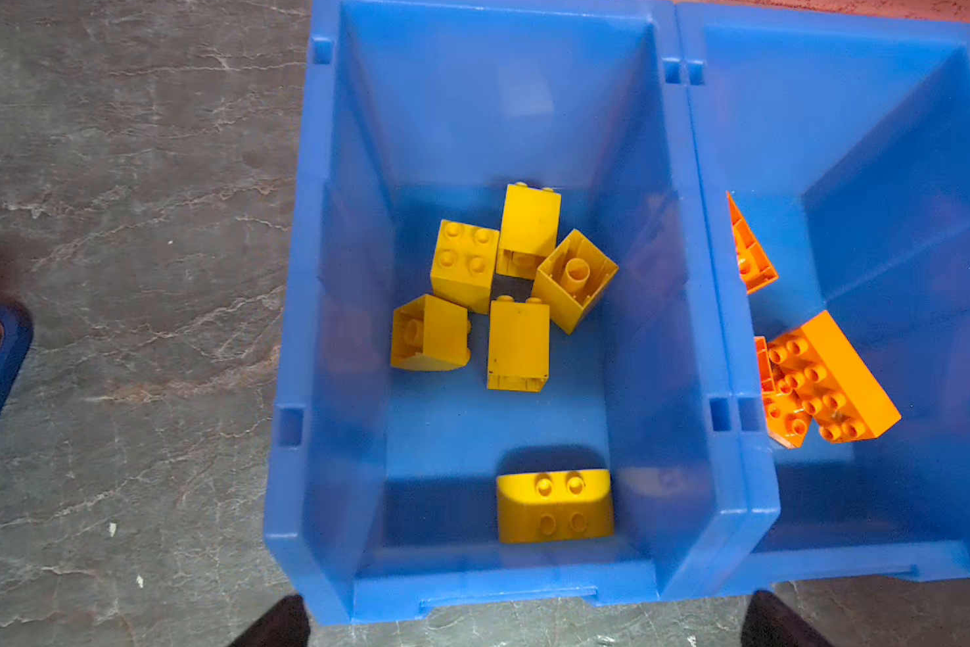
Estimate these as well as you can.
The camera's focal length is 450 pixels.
Question: If the orange lego @ (826, 373) stays put and the yellow brick @ (576, 271) is nudged so they touch, which way is the yellow brick @ (576, 271) nudged, right or left, as the camera sees it?
Answer: right

Question: If the wrist rolled 180 degrees so the camera is upside down, would the yellow lego @ (554, 507) show up to the right or left of the orange lego @ (826, 373)?
Answer: right

